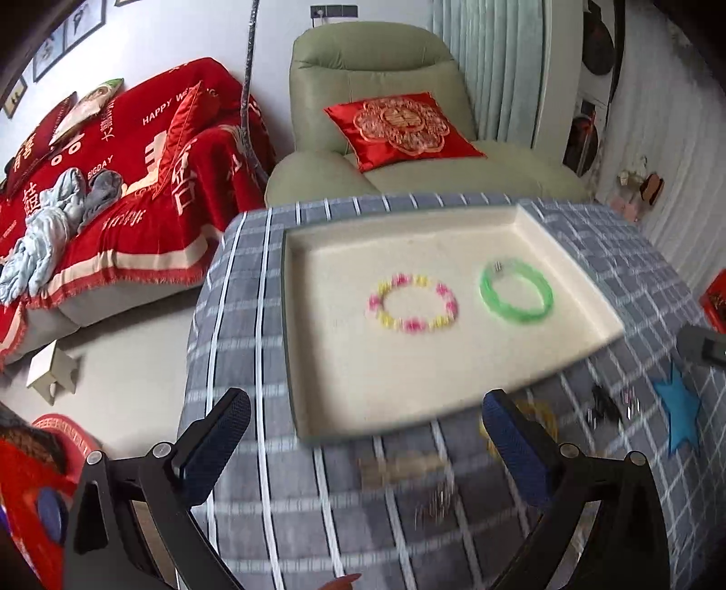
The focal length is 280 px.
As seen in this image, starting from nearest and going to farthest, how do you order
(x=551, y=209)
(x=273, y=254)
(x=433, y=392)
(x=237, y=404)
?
(x=237, y=404) → (x=433, y=392) → (x=273, y=254) → (x=551, y=209)

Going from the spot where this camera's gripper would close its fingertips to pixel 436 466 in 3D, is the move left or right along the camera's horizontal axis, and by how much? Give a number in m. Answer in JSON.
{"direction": "right", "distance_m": 0.044}

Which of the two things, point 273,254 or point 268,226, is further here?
point 268,226

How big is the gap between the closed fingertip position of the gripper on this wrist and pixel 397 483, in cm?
7.4

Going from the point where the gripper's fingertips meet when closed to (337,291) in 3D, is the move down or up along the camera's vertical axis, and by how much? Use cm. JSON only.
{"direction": "up", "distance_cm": 5.3}

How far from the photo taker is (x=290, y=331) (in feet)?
0.639

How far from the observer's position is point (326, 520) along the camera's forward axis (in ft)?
0.434

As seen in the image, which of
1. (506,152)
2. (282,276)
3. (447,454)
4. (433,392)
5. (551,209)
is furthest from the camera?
(506,152)

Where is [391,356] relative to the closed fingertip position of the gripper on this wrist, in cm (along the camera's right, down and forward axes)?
(1.9, -0.1, 7.3)

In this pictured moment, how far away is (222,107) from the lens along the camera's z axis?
824 millimetres

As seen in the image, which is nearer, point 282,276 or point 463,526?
point 463,526

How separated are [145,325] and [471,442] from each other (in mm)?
1258

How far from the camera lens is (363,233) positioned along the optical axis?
0.950 feet

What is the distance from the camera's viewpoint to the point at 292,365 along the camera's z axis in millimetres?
172

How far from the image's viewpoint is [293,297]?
240mm

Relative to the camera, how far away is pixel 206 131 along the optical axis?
58.4cm

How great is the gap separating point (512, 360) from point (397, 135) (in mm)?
757

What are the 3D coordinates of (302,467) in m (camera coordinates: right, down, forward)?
(-0.040, 0.099, 0.155)

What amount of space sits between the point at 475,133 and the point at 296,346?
129.9cm

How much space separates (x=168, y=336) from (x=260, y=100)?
46.85 inches

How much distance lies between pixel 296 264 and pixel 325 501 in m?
0.216

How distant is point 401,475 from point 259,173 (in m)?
0.760

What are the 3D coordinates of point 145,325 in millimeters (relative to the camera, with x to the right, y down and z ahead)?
(-933, 59, 916)

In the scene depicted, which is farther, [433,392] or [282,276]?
[282,276]

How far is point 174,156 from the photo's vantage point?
2.038 ft

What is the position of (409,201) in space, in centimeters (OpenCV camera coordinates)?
(5.9, -15.2, 36.3)

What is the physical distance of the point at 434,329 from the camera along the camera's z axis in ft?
0.714
